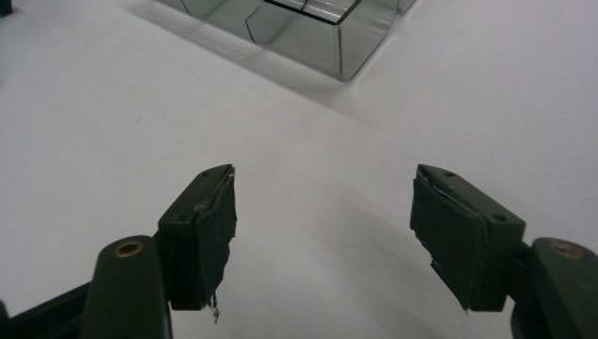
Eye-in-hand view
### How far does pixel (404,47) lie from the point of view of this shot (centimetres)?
approx. 18 cm

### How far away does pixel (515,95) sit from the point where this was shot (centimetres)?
approx. 15 cm

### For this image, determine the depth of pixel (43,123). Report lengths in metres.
approx. 0.20 m

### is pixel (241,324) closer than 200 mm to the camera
yes

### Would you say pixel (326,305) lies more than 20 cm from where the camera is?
no

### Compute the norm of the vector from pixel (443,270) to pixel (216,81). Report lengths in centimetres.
approx. 16 cm

